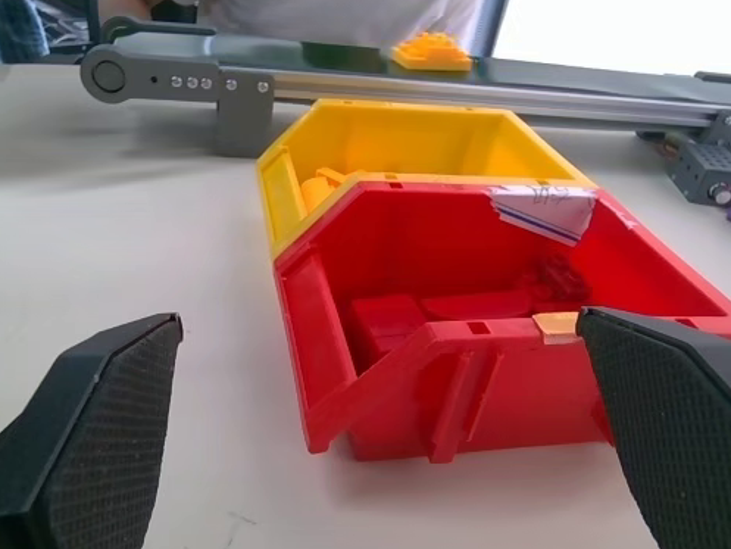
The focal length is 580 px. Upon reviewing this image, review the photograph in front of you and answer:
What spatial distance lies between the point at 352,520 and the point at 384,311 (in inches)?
3.67

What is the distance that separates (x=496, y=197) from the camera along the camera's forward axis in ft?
0.953

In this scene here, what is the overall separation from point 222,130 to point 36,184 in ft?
0.462

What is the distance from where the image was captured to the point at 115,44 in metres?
0.419

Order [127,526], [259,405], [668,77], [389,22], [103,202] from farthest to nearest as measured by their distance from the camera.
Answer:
[389,22] → [668,77] → [103,202] → [259,405] → [127,526]

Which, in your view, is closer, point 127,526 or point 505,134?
point 127,526

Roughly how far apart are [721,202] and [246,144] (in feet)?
1.348

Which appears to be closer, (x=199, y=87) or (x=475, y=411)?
(x=475, y=411)

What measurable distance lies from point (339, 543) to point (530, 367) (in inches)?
3.73

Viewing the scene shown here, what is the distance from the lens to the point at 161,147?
0.460 meters

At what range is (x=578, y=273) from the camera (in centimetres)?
30.8

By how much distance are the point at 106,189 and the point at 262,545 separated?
0.288 metres

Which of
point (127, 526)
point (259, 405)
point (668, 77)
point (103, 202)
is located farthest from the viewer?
point (668, 77)

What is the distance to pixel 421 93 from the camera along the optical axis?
0.490 m

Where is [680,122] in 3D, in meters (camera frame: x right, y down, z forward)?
(0.297, -0.143, 0.572)

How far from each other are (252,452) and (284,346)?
0.210 feet

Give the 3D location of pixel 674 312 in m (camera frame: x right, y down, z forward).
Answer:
(0.134, 0.017, 0.260)

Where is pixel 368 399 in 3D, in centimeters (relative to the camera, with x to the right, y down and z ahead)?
(0.1, 4.3, 19.8)

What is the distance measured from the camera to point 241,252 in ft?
1.151

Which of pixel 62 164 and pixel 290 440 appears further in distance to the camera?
pixel 62 164

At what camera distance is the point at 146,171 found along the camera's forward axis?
0.425 meters

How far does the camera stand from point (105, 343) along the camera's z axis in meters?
0.079

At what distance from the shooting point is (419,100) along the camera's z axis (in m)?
0.494
